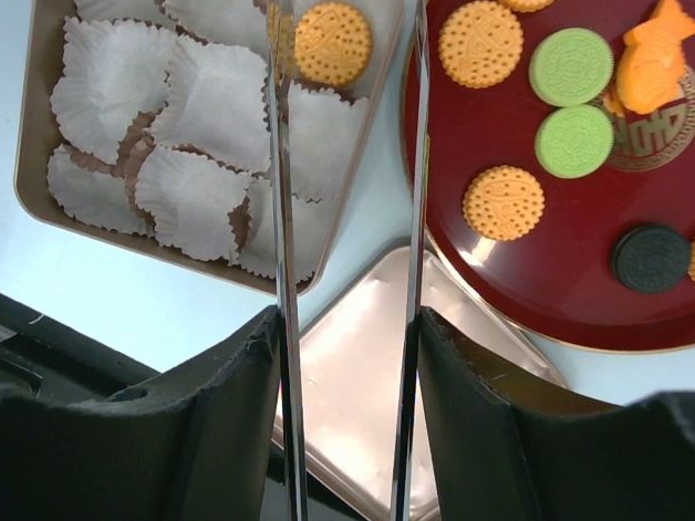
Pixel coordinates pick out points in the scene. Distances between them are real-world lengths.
The straight-line distance between pixel (x=441, y=434) and pixel (x=387, y=139) is 21.4 centimeters.
Between pixel (x=559, y=371) and pixel (x=441, y=434), the one more in the foreground is pixel (x=441, y=434).
Of the two, pixel (x=302, y=287) and pixel (x=242, y=323), the one nearest the camera is pixel (x=302, y=287).
The z-distance from the camera to pixel (x=396, y=258) is 29.8 centimeters.
The vector from pixel (x=396, y=258) to pixel (x=555, y=267) has a length of 10.6 centimeters.
Pixel (x=387, y=139) sits 28.1 centimeters from the camera.
Looking through the camera, pixel (x=555, y=267) is about 28.8 centimeters away.
